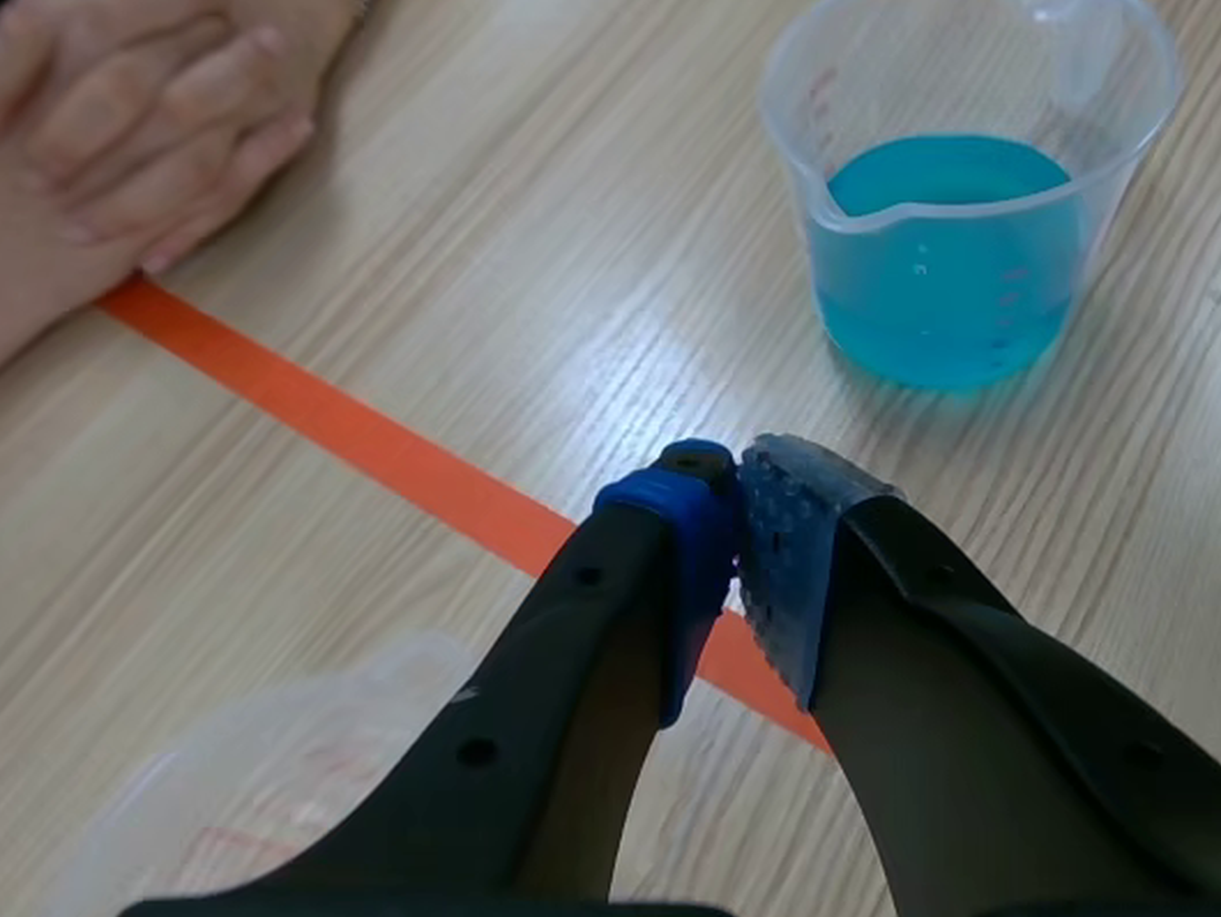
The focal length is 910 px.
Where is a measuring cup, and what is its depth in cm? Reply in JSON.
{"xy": [964, 104], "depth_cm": 26.6}
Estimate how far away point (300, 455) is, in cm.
30.1
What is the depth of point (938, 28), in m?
0.246
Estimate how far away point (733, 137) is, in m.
0.338
